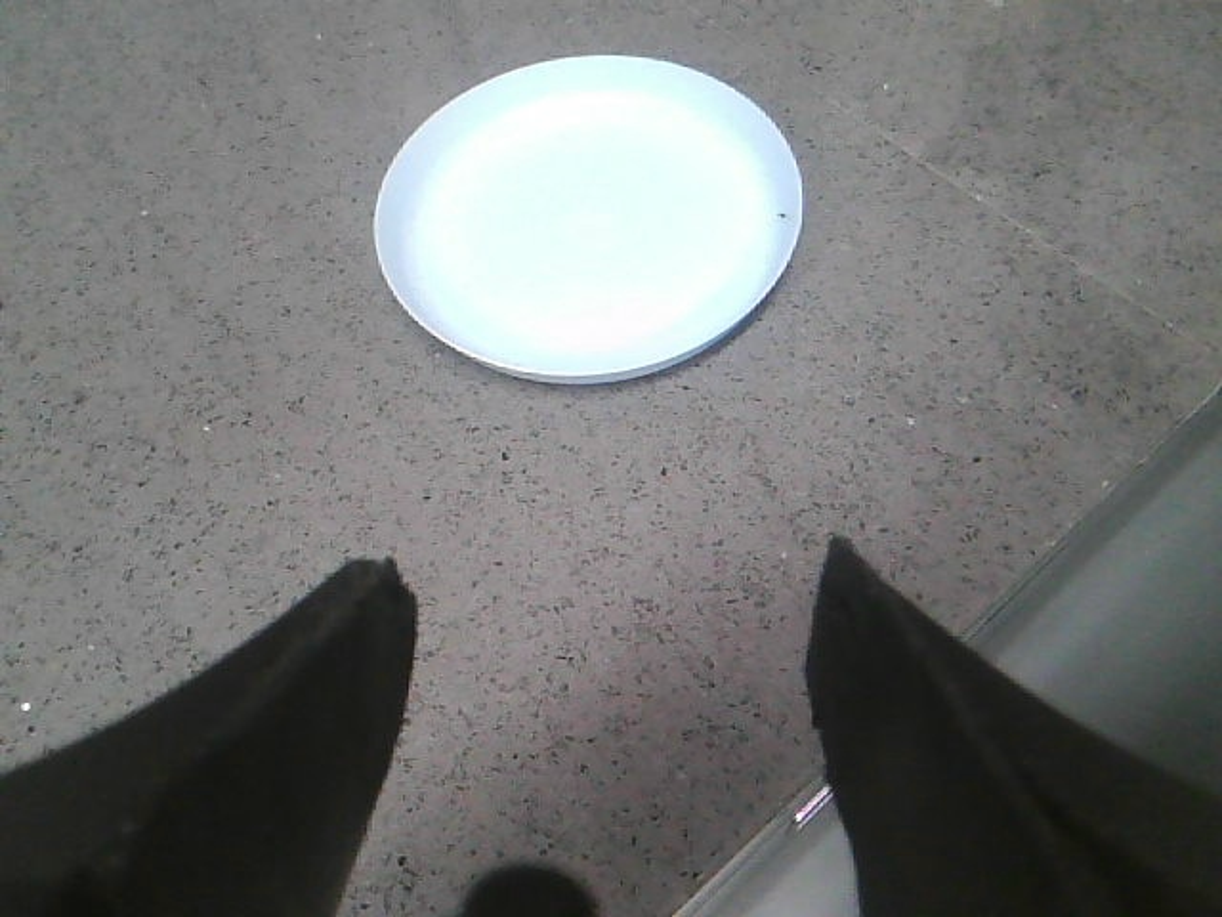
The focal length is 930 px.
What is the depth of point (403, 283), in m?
0.389
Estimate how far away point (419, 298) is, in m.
0.387
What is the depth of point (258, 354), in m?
0.395
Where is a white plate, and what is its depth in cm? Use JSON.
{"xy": [592, 214], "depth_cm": 41.7}
